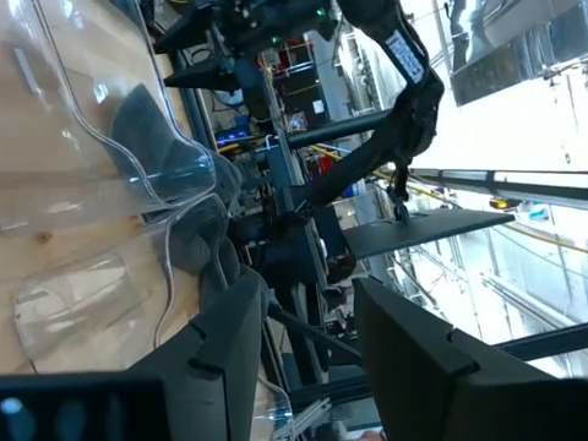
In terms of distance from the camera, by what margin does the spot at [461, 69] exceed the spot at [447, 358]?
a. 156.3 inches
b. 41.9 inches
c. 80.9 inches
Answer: a.
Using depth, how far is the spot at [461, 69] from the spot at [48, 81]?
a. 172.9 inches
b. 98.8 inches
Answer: a.
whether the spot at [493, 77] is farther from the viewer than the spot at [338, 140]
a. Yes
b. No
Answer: a.
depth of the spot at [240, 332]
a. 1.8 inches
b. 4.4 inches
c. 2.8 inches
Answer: c.
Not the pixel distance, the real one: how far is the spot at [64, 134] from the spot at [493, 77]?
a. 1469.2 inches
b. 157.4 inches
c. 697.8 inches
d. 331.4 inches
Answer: b.
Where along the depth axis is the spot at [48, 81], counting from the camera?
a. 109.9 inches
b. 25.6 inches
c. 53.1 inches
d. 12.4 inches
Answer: d.
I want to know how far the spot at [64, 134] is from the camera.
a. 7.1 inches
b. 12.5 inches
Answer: b.
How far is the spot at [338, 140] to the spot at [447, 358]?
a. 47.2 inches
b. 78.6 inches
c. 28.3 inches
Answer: a.
